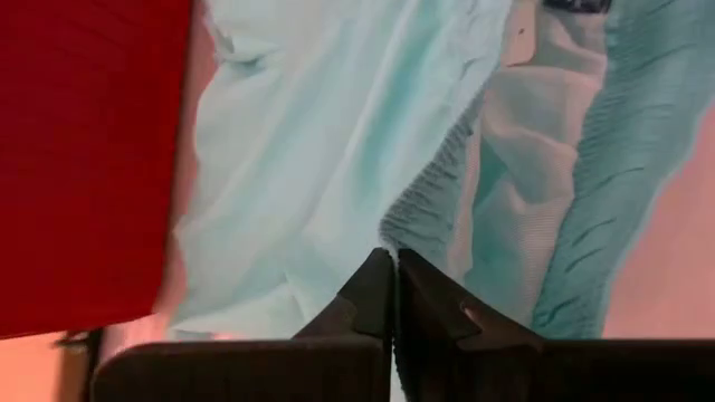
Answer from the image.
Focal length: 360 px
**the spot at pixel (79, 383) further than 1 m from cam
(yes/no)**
no

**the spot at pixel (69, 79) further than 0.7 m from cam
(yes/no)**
no

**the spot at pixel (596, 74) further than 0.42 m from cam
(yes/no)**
no

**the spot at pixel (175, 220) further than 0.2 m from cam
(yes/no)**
yes

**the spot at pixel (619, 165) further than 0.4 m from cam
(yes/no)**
no

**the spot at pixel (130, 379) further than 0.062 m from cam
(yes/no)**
no

